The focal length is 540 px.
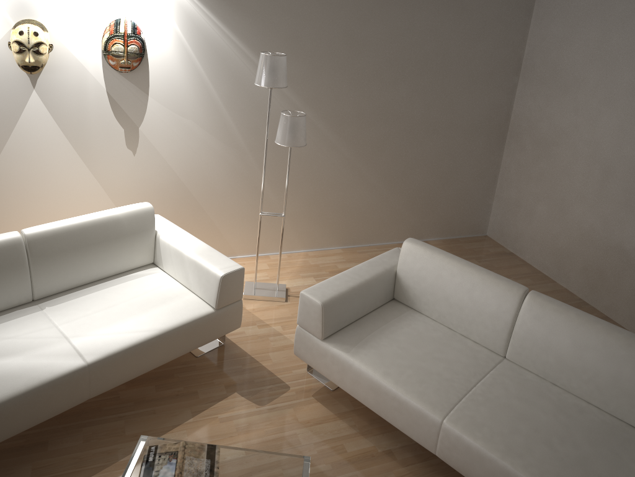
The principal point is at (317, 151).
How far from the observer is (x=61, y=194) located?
362 cm

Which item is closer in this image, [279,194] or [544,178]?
[279,194]

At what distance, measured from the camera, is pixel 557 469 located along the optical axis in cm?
209

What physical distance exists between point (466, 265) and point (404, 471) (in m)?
1.04

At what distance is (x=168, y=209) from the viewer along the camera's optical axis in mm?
3932

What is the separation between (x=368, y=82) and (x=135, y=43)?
68.7 inches

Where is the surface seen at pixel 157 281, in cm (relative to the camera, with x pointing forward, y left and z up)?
(307, 91, -73)

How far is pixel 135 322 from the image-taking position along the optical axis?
269 centimetres

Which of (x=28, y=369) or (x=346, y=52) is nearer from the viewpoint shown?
(x=28, y=369)

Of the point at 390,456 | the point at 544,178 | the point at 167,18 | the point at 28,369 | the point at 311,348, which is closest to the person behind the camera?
the point at 28,369

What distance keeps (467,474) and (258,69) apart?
7.68ft

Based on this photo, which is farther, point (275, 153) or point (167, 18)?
point (275, 153)

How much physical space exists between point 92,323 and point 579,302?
3.46 meters

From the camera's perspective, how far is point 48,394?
7.48 ft

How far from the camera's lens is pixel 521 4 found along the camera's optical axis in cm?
456

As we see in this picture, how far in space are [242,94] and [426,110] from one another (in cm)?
158

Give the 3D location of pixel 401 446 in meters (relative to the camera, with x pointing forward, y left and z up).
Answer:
(2.62, -0.41, -1.43)

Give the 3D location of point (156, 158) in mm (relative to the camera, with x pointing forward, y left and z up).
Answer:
(3784, 1121, -50)

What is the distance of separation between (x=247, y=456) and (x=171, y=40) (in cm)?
250

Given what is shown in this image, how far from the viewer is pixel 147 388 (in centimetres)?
282

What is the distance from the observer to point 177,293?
298 cm

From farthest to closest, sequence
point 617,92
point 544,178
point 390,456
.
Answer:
point 544,178 > point 617,92 > point 390,456

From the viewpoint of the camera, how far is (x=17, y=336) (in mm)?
2491
